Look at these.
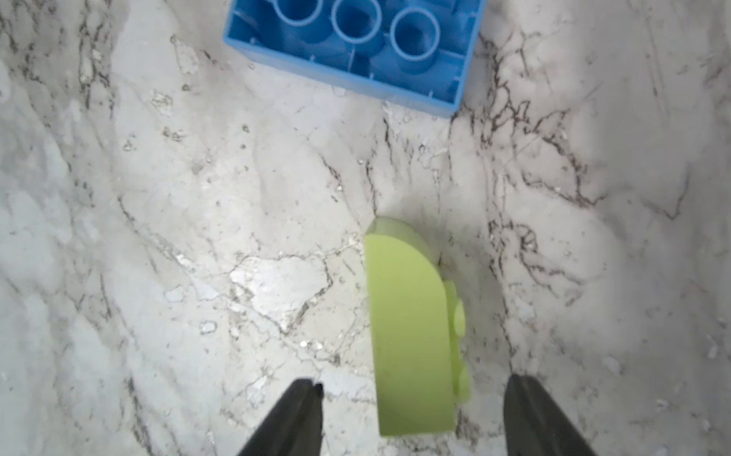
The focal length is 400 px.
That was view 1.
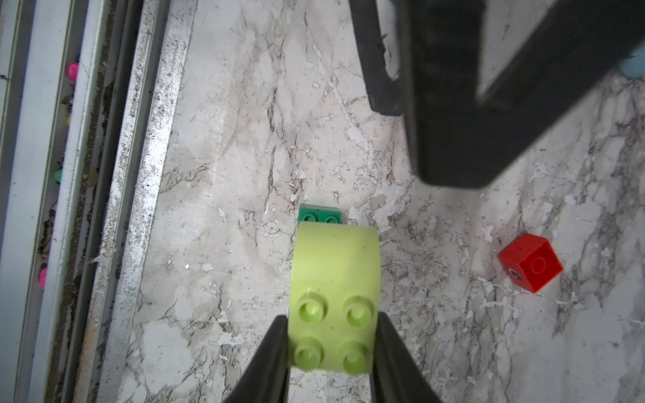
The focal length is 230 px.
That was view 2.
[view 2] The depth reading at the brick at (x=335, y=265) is 7.8 centimeters.
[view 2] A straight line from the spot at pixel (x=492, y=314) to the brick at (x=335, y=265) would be 21.7 centimeters long.
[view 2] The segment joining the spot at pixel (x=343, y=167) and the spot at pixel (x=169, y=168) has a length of 13.3 centimeters.
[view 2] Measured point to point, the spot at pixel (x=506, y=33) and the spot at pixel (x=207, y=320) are 32.7 centimeters apart.
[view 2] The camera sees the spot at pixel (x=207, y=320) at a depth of 18.4 centimeters.
